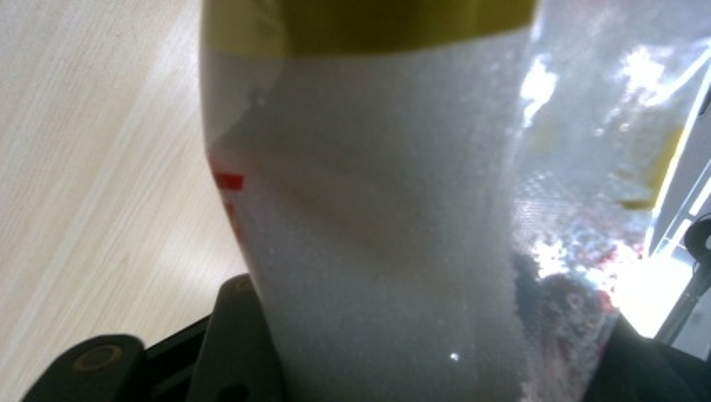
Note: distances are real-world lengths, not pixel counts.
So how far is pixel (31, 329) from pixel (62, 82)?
16.8 cm

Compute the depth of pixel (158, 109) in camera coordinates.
23.8 cm

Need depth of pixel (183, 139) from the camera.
27.9 cm

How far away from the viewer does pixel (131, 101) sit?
21.3 cm

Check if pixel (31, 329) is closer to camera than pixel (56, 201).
no

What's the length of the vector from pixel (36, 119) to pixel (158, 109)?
7.6 cm

